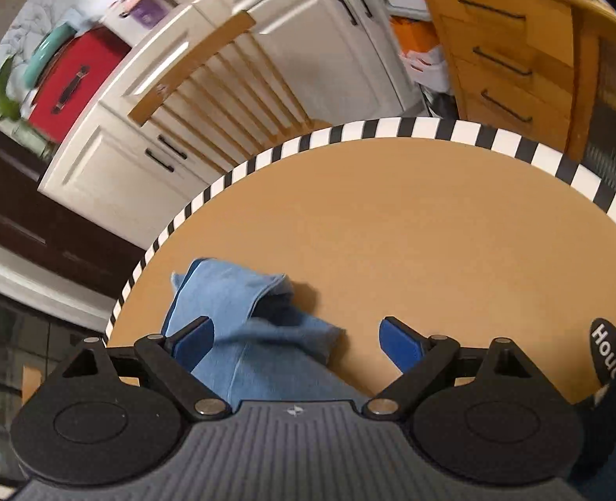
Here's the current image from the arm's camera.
Please give distance of point (290, 275) from point (225, 215). Answer in inches.
Answer:
Approximately 5.8 in.
camera distance: point (111, 255) less than the table located at (404, 239)? Write 1 for yes and 0 for no.
Answer:
0
distance from camera to point (313, 195) (inches)?
Answer:
Approximately 12.1 in.
